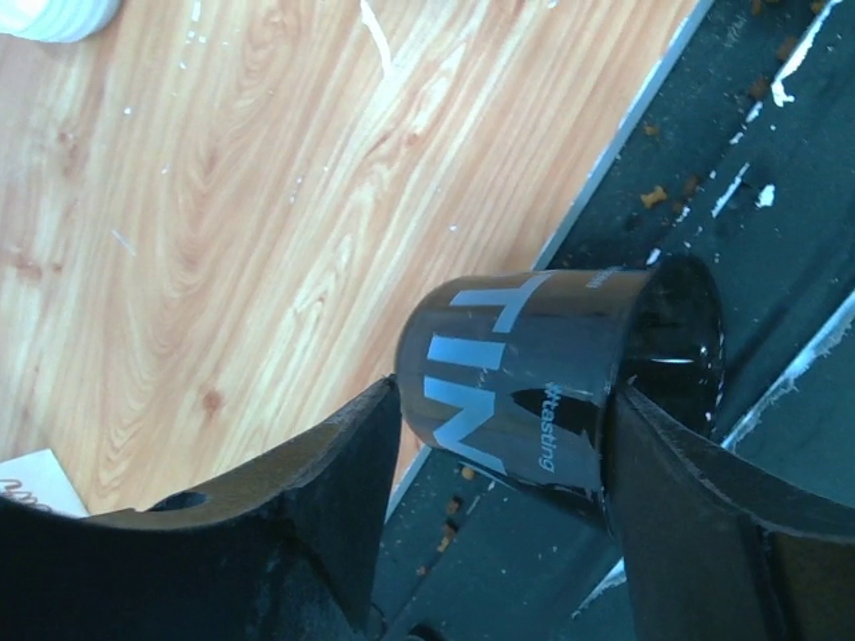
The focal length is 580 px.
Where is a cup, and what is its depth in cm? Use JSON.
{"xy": [523, 343], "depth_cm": 15.5}
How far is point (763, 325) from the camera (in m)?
0.20
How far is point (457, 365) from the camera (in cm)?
17.0
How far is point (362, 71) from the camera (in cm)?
24.7
